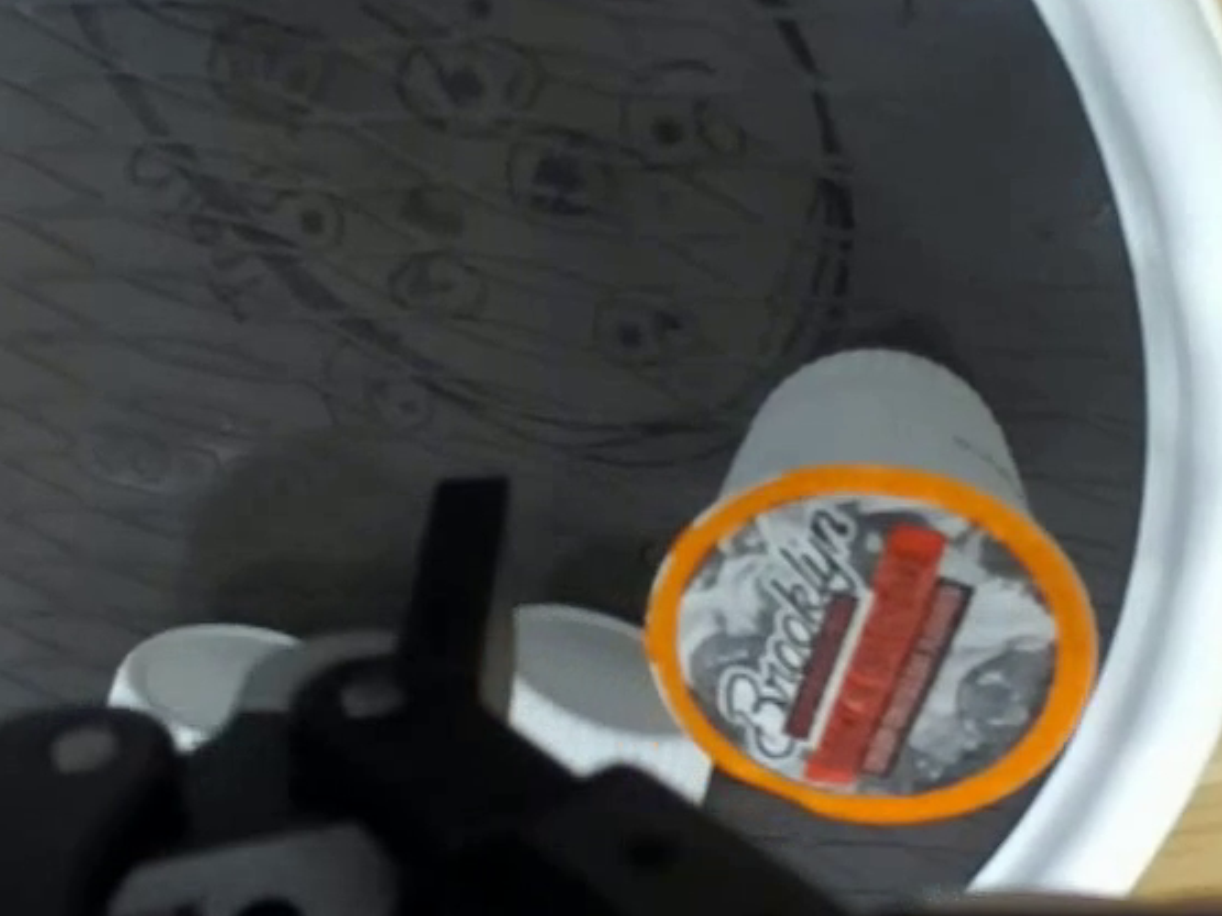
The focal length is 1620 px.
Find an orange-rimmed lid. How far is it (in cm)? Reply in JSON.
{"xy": [868, 608], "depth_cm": 18.3}
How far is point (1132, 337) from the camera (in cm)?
21.0
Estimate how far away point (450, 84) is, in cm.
20.7
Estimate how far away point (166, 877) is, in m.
0.10
